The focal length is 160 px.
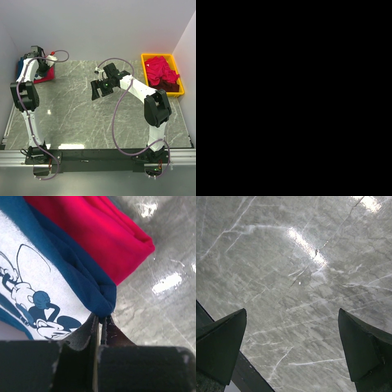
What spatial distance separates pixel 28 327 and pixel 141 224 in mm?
192

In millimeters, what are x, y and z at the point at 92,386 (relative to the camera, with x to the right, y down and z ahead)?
(-3, 43, 75)

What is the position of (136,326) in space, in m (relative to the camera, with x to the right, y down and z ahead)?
(0.061, 0.051, 0.250)

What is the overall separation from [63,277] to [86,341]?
0.223ft

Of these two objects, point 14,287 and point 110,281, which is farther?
point 14,287

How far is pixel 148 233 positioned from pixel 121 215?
54 mm

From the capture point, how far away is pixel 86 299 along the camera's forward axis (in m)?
0.129

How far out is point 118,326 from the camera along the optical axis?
0.261 metres

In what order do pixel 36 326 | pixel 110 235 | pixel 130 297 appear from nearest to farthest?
1. pixel 110 235
2. pixel 36 326
3. pixel 130 297

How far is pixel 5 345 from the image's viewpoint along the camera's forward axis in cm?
3.5

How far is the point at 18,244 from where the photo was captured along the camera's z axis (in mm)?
139

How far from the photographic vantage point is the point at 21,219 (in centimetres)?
12.4

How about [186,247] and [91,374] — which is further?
[186,247]

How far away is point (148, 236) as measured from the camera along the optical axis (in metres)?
0.142

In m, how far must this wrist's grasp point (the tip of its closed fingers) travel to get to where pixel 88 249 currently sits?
0.062

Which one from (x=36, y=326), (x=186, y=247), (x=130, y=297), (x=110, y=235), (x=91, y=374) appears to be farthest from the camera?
(x=130, y=297)

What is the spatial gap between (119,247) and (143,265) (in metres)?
0.067

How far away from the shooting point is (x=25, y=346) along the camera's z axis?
0.113 feet

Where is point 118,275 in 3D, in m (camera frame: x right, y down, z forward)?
(0.022, -0.018, 0.162)

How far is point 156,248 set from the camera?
18.3cm

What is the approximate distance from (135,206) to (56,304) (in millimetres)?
134

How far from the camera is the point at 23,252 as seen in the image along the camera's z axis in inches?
5.59

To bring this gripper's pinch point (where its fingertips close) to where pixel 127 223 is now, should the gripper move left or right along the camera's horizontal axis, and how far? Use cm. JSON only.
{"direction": "right", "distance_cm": 2.1}

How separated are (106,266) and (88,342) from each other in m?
0.097

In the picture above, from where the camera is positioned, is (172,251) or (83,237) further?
(172,251)

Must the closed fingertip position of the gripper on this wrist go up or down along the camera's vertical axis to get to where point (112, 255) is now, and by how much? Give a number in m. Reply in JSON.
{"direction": "up", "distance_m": 0.055}

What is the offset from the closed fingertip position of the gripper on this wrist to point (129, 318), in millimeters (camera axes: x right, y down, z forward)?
(44, 20, 97)
